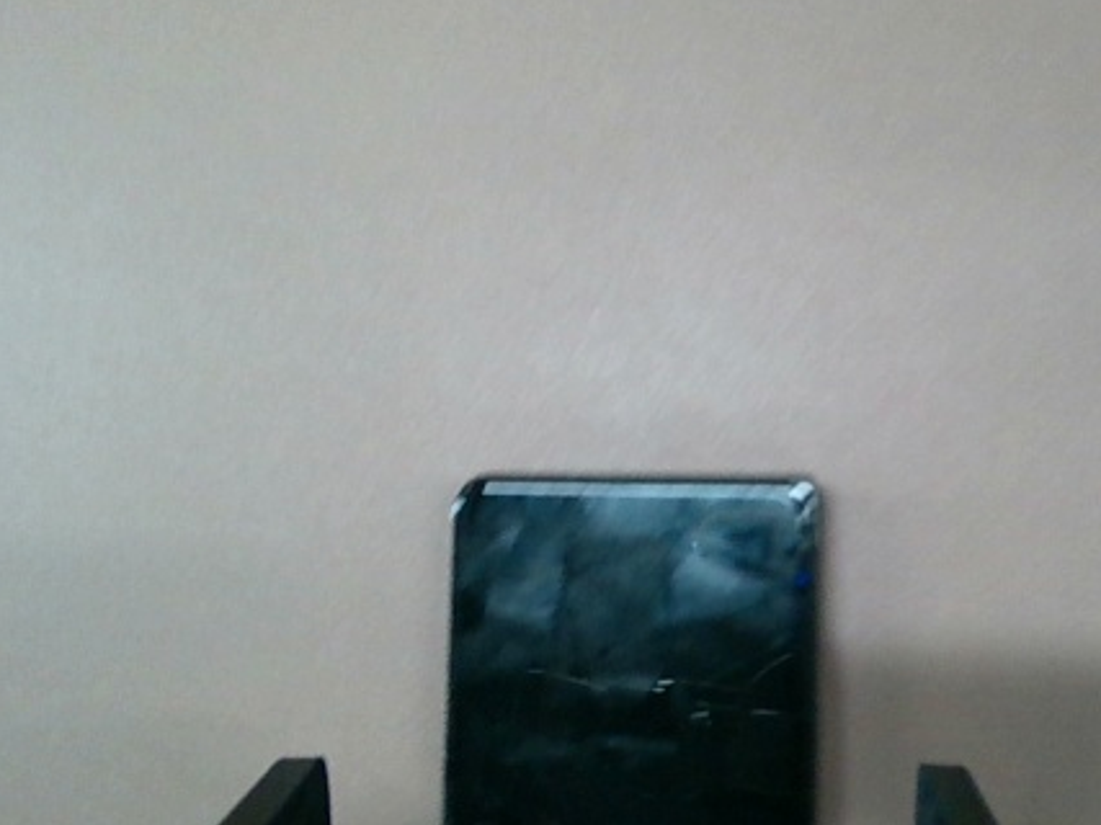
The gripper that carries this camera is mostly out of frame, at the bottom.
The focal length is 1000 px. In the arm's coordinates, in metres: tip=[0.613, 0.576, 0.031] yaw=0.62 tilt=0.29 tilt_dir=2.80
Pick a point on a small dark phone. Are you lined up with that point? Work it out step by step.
Small dark phone: pixel (630, 733)
Spot straight below the gripper: (666, 754)
Error right in the picture ≈ -0.007 m
Error up in the picture ≈ 0.004 m
Picture right, in the arm's axes = (cos(yaw), sin(yaw)) = (cos(0.62), sin(0.62)) = (0.814, 0.581)
Picture up, in the arm's axes = (-sin(yaw), cos(yaw)) = (-0.581, 0.814)
Move = error right · picture right + error up · picture up = -0.007 · (0.814, 0.581) + 0.004 · (-0.581, 0.814) = (-0.008, -0.001) m
Target = tip + move = (0.613, 0.576) + (-0.008, -0.001) = (0.605, 0.575) m
Distance to move = √((-0.008)² + (-0.001)²) = 0.008 m
Lined up (within 0.02 m)? 0.008 < 0.02, so yes
